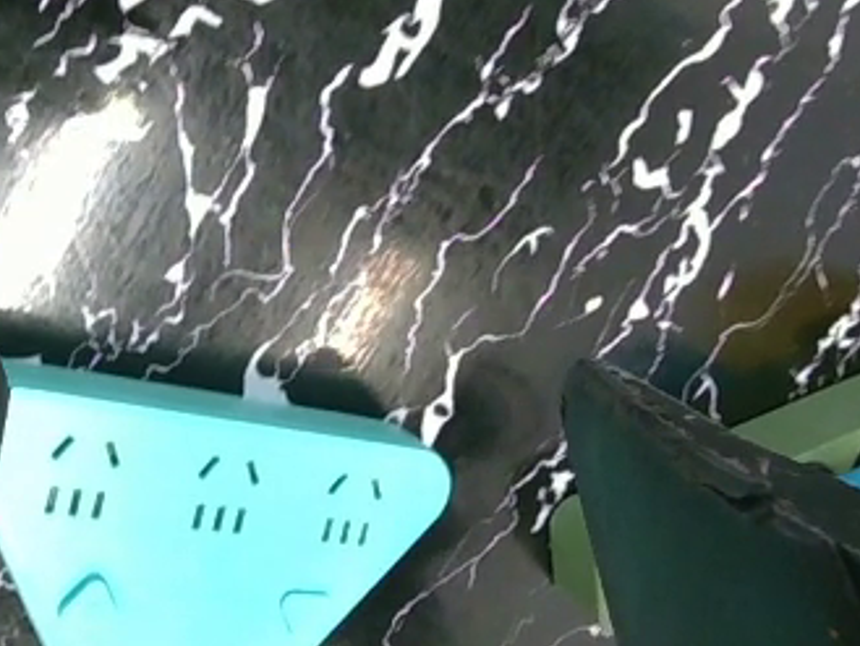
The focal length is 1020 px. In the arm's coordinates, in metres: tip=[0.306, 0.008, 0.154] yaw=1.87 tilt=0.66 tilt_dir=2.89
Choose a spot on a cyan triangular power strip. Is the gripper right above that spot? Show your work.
Cyan triangular power strip: at (186, 537)
Where the gripper would land: (92, 166)
Offset right in the image ≈ 0.014 m
Offset up in the image ≈ -0.100 m
Image right, in the arm's axes = (cos(yaw), sin(yaw)) = (cos(1.87), sin(1.87)) = (-0.295, 0.956)
Image up, in the arm's axes = (-sin(yaw), cos(yaw)) = (-0.956, -0.295)
Move = offset right × image right + offset up × image up = 0.014 × (-0.295, 0.956) + (-0.100) × (-0.956, -0.295) = (0.091, 0.043) m
New position = tip + move = (0.306, 0.008) + (0.091, 0.043) = (0.397, 0.051) m
Distance to move = √(0.091² + 0.043²) = 0.101 m
Lined up (within 0.02 m)? 0.101 ≥ 0.02, so no
